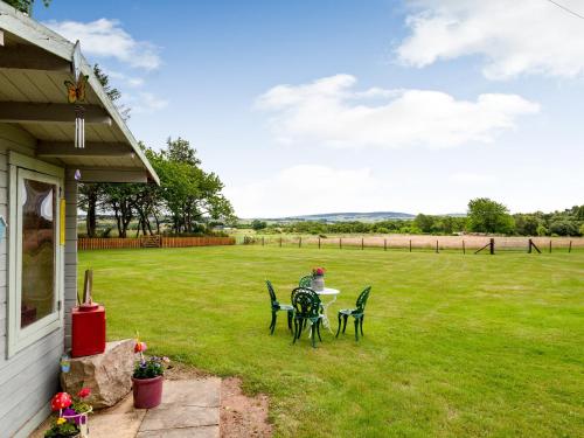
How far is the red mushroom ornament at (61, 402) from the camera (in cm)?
329.2
